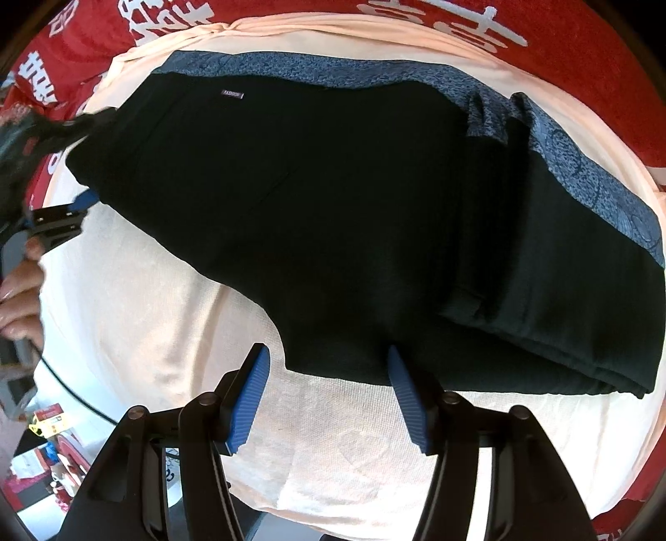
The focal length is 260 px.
What's the camera's distance to the pants at (333,217)? 4.8 in
How far from the camera would you say the pale cloth at (175,325) is? 6.6 in
What's the depth to the spot at pixel (149,311)? 6.7 in
More than 10 in between the camera and the spot at pixel (416,475)? (Y/N) N
How far does the spot at pixel (489,315) lie from the point of view of this shot? 3.7 in
How far away from the viewer does the spot at pixel (242,205) sit? 5.2 in
Given the spot at pixel (180,169) and the spot at pixel (359,333), return the one farther from the camera. the spot at pixel (180,169)
What's the depth of the spot at pixel (304,353) in this frame? 4.8 in
